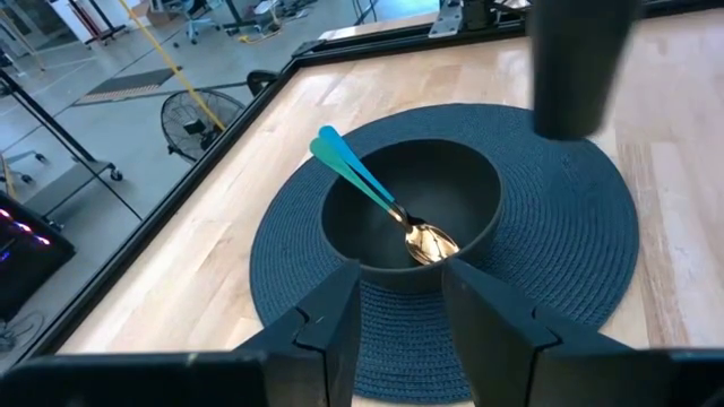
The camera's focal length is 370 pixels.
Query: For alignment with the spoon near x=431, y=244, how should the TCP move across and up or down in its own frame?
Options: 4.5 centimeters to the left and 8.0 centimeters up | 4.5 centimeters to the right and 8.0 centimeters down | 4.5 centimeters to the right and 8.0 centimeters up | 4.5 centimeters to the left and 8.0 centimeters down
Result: 4.5 centimeters to the right and 8.0 centimeters down
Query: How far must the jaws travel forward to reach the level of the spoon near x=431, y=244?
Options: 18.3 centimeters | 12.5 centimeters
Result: 18.3 centimeters
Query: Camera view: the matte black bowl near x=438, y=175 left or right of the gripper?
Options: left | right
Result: right
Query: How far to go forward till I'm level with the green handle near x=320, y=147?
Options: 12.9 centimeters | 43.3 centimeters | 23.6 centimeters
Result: 23.6 centimeters
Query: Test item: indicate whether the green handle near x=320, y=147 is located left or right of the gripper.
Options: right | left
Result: left
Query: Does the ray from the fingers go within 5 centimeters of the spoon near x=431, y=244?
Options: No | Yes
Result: No
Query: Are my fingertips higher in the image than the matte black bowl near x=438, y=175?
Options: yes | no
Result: no
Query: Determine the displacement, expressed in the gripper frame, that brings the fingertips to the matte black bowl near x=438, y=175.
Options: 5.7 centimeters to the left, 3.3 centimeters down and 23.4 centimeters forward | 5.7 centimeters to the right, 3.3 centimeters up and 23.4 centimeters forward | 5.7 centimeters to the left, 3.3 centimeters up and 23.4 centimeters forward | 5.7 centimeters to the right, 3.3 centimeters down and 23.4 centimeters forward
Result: 5.7 centimeters to the right, 3.3 centimeters down and 23.4 centimeters forward
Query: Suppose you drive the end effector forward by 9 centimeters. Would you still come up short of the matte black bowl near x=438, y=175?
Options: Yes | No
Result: Yes
